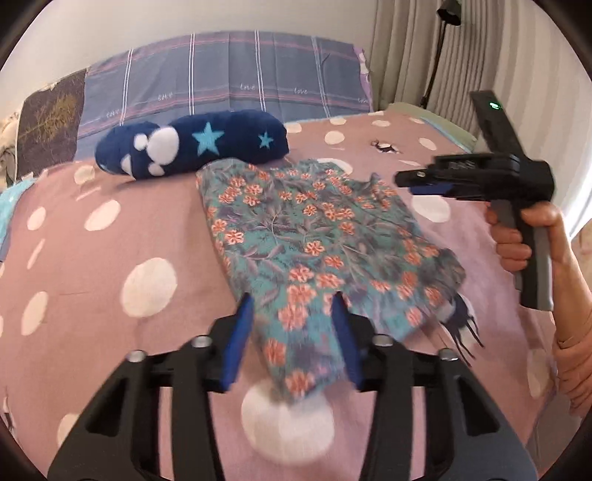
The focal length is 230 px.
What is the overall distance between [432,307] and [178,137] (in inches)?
16.12

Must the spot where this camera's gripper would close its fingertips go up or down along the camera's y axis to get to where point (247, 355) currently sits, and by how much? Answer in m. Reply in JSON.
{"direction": "down", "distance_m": 0.055}

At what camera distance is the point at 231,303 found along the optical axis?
0.628 ft

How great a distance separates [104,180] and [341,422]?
57.5cm

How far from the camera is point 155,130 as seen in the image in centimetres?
29.9

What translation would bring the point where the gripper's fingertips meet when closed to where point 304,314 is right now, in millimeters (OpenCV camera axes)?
(9, 21, 37)

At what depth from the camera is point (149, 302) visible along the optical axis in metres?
0.177

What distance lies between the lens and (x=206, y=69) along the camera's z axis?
71.9 centimetres

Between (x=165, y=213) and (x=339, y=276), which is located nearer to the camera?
(x=339, y=276)

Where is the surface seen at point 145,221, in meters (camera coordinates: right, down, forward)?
(-0.196, -0.025, 0.256)

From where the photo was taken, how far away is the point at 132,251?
217 millimetres

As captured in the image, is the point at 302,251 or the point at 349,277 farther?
the point at 302,251

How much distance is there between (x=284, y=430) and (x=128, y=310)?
0.169 m

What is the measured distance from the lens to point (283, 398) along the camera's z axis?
0.439 ft

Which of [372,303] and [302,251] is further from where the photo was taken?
[302,251]

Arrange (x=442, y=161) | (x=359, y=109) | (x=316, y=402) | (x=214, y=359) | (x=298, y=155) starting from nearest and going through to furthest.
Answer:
(x=214, y=359)
(x=316, y=402)
(x=442, y=161)
(x=298, y=155)
(x=359, y=109)

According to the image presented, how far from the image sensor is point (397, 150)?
1.985 ft

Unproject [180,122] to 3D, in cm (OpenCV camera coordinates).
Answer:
(-18.9, -19.7, 30.9)

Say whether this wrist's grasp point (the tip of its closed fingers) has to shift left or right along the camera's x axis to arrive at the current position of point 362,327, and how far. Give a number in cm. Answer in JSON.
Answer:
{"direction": "right", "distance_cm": 2.9}

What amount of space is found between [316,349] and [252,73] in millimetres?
1067

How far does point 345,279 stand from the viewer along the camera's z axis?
0.643 feet

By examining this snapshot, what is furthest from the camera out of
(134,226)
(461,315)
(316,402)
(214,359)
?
(134,226)

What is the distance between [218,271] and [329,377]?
14.1cm

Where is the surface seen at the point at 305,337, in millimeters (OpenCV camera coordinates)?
(9, 70, 154)

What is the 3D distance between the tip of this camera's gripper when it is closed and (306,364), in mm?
53

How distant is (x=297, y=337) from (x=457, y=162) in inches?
7.78

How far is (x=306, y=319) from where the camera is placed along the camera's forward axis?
0.164 m
